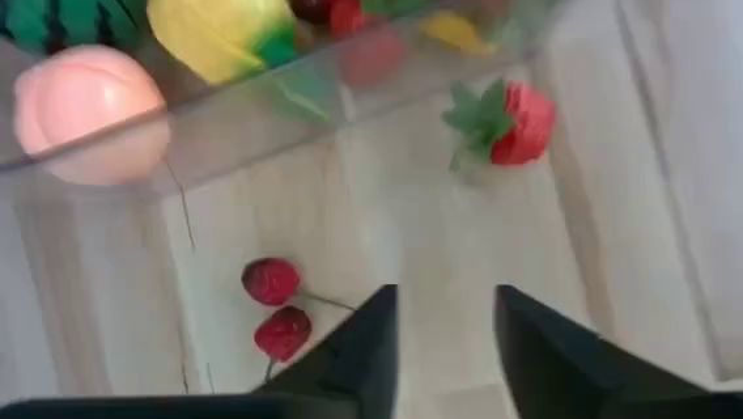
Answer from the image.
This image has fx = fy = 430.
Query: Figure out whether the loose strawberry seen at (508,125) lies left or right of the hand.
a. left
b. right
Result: b.
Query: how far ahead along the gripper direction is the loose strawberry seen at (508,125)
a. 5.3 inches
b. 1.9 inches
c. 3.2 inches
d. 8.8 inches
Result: c.
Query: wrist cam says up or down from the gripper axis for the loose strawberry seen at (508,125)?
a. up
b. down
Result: a.
